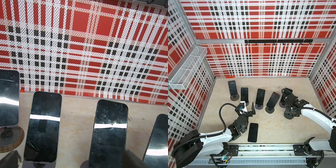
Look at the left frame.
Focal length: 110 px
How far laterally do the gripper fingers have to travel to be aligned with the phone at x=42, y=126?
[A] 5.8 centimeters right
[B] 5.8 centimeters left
B

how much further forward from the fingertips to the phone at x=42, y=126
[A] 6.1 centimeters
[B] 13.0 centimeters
B

